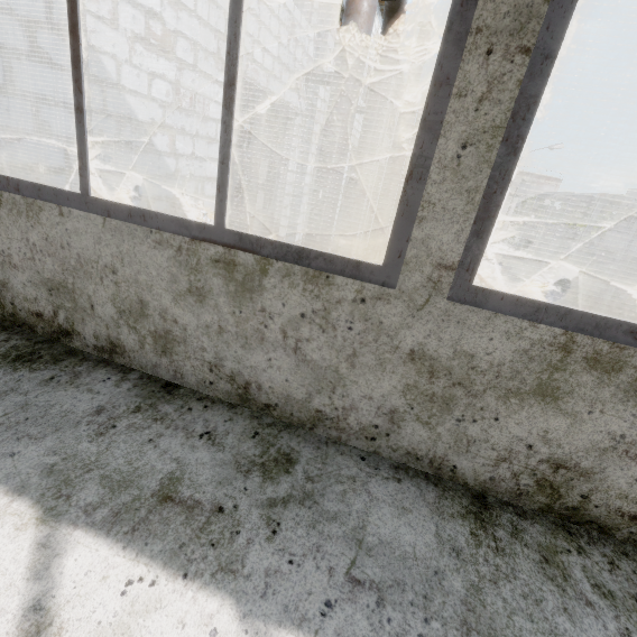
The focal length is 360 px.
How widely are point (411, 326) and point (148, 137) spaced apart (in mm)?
3898

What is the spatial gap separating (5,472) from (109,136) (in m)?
3.32

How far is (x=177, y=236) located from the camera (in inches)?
63.2

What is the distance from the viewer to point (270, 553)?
1161 millimetres

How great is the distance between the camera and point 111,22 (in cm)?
316

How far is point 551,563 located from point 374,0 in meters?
8.41

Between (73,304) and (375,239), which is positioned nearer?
(73,304)

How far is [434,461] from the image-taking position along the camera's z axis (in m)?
1.62

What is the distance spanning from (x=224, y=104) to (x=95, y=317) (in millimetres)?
1289

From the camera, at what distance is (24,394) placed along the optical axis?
1597mm

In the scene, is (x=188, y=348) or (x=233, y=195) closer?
(x=188, y=348)

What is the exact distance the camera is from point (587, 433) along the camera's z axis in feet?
4.61

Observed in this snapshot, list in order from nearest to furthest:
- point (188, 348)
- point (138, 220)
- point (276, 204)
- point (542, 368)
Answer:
point (542, 368) < point (138, 220) < point (188, 348) < point (276, 204)

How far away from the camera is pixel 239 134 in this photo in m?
40.1

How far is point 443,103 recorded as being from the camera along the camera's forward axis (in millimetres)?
1188

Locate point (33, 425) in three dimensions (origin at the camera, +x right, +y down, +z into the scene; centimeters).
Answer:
(-119, 45, 144)

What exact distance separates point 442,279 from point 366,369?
1.61 feet

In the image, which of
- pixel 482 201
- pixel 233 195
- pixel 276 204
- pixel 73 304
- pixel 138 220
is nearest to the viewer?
pixel 482 201

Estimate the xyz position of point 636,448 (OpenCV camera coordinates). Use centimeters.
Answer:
(118, 48, 138)

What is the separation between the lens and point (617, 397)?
1.34 meters

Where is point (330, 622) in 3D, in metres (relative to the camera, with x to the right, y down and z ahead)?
(0.03, 0.87, 1.01)

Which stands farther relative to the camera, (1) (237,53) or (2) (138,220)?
(2) (138,220)

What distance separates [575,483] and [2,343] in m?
2.87
